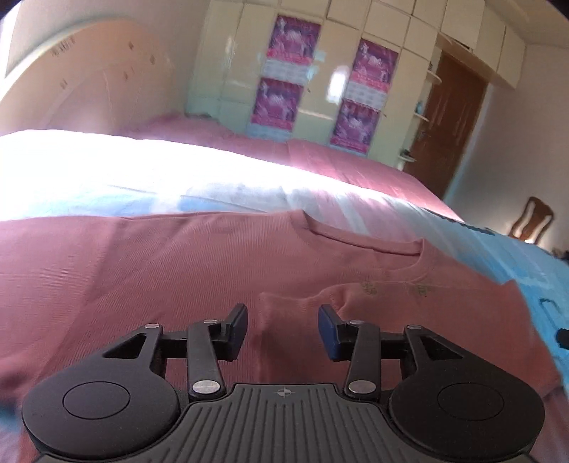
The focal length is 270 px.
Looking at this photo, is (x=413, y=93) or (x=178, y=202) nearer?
(x=178, y=202)

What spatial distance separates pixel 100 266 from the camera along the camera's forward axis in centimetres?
13.2

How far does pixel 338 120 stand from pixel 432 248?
2355mm

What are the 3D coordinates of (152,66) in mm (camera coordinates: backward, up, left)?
(-1108, 1038, 782)

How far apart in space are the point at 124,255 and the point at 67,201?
0.11 m

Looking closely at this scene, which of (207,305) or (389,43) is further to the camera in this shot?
(389,43)

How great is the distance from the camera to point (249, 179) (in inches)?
11.90

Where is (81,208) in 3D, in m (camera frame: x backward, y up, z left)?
(-0.170, 0.032, 0.173)

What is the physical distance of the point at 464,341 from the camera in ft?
0.55

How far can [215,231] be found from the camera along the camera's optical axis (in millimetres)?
196

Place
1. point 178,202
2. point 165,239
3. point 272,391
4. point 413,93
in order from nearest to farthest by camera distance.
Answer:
1. point 272,391
2. point 165,239
3. point 178,202
4. point 413,93

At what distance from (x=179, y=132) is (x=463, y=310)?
1.54 meters

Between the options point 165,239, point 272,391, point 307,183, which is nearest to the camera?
point 272,391

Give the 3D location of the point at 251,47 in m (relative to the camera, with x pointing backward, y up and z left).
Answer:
(-1.824, 1.747, 0.319)

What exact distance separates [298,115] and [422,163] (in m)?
1.87

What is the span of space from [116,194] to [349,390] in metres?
0.24

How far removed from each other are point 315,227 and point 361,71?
8.105 ft

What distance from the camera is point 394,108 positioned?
221.6cm

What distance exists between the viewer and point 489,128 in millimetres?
2523

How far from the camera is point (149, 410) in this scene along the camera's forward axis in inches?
1.87

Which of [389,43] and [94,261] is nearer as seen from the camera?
[94,261]

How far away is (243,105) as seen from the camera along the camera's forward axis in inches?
84.15

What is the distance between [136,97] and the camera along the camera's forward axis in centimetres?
108.3
